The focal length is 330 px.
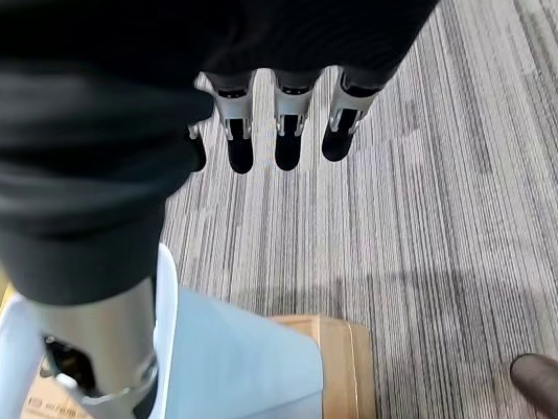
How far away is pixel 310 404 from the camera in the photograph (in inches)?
15.77

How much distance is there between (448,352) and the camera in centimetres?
52.4

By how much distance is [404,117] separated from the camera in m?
0.722

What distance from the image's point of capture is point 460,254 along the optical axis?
56.7 centimetres

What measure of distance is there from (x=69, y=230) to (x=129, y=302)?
34mm

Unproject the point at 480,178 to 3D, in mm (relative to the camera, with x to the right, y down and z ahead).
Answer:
(357, -55, 594)

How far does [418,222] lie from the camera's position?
0.625 meters

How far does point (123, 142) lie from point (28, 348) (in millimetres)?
504

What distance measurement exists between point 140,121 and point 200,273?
2.866 ft

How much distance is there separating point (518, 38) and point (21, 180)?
841 mm

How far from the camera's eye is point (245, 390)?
1.004 ft

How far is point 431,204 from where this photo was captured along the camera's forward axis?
2.050 feet

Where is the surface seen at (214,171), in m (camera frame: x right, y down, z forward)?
(-0.197, -0.115, 1.011)

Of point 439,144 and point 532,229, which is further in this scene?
point 439,144

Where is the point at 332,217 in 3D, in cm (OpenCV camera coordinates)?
(11.9, 1.9, 72.9)

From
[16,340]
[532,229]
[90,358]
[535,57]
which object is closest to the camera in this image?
[90,358]

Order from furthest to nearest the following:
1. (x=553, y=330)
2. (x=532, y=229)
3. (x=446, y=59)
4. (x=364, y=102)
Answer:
(x=446, y=59) → (x=532, y=229) → (x=553, y=330) → (x=364, y=102)

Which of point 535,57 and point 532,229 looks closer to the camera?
point 532,229

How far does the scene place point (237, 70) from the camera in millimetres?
89

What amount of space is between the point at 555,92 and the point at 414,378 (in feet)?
1.788

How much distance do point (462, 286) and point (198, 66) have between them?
0.598 metres

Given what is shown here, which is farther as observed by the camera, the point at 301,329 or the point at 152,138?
the point at 301,329

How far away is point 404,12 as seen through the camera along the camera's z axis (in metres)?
0.095
